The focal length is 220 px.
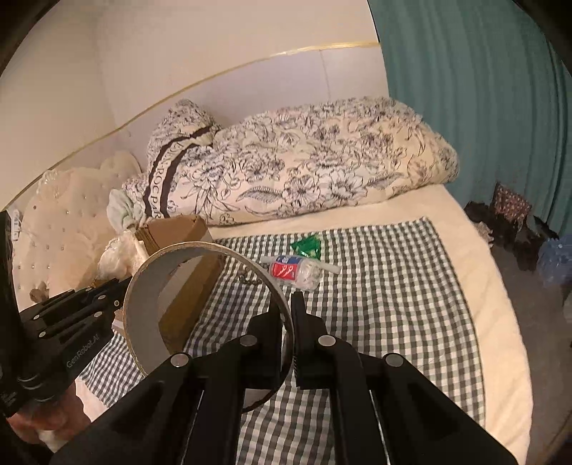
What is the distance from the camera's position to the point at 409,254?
41.0cm

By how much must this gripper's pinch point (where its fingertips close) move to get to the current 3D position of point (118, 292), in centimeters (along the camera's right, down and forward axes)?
(-13.4, 0.5, 0.6)

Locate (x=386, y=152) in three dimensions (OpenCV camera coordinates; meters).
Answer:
(0.300, -0.262, 0.571)

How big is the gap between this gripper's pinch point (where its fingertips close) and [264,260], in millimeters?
394

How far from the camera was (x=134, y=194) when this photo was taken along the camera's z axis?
0.71 m

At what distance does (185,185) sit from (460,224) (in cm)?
80.3

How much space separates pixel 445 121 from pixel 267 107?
42.62 inches

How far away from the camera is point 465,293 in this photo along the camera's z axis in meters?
0.29

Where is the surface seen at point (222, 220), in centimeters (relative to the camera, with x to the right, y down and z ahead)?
(-19.2, -6.1, 65.6)

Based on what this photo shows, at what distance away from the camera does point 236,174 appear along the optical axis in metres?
0.63

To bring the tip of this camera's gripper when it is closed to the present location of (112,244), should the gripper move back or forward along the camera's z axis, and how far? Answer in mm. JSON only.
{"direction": "forward", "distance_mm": 23}

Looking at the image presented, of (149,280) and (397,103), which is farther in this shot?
(397,103)

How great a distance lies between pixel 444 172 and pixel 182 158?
0.89 m

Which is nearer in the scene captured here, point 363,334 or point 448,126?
point 363,334

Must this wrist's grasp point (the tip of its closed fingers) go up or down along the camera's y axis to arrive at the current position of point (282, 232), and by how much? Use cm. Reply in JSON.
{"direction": "up", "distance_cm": 5.8}

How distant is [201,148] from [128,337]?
0.78m

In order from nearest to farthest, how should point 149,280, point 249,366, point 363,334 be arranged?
1. point 249,366
2. point 149,280
3. point 363,334

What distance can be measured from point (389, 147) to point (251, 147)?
1.422ft

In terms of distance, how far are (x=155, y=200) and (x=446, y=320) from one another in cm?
86.0

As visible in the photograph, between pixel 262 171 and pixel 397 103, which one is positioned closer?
pixel 262 171

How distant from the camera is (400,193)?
580 millimetres

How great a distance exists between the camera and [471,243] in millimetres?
370

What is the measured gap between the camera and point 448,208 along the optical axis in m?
0.48

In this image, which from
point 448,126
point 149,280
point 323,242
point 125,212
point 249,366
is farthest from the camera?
point 448,126

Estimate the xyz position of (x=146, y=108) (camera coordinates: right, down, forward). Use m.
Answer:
(-1.070, -1.008, 1.216)

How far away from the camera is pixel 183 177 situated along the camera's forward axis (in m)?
0.65

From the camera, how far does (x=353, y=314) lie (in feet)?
1.16
